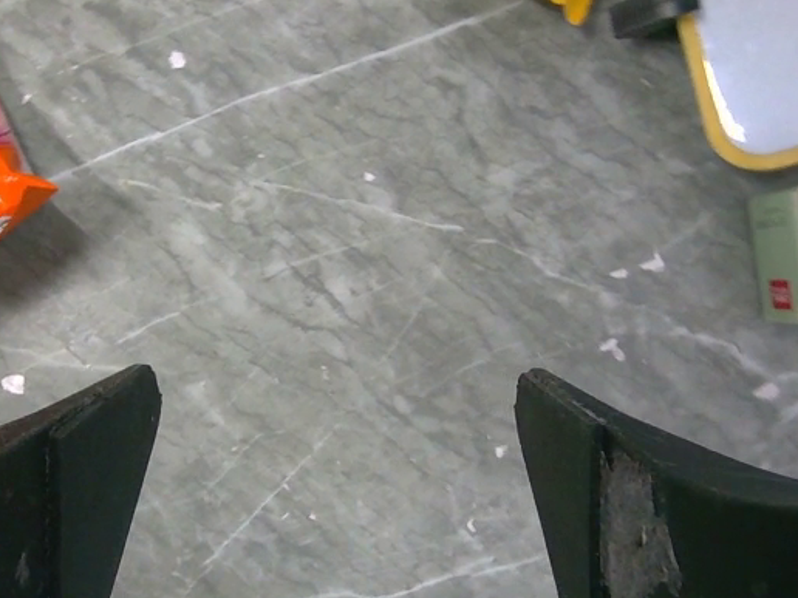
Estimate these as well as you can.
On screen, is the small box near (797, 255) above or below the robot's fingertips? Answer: The small box near (797, 255) appears above the robot's fingertips in the picture.
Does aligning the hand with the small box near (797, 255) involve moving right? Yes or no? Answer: yes
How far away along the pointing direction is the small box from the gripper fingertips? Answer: Looks like 8.5 cm.
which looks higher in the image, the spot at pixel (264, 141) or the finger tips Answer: The spot at pixel (264, 141) is higher in the image.
